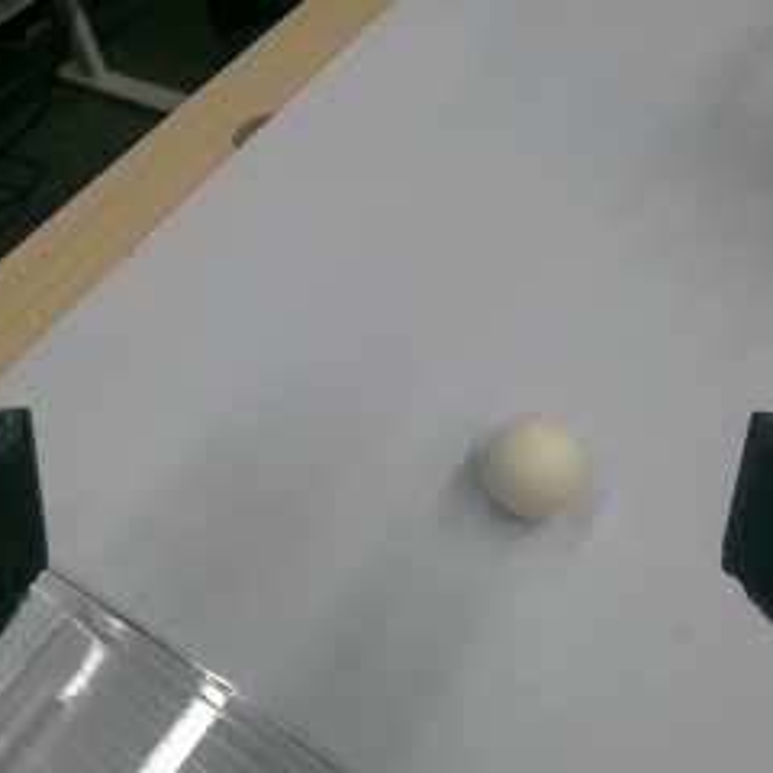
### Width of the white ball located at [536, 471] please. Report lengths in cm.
3.8

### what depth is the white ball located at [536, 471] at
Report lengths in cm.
26.1

